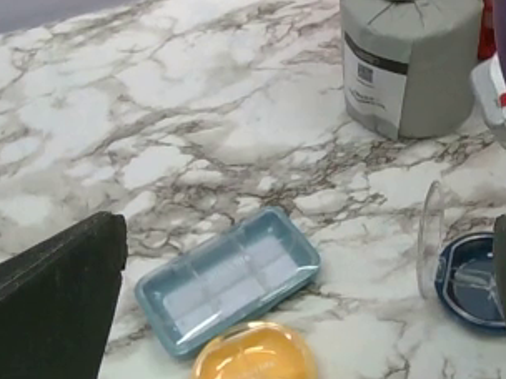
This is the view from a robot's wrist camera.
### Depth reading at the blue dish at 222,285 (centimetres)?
About 44.1 centimetres.

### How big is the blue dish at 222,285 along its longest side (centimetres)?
About 11.5 centimetres.

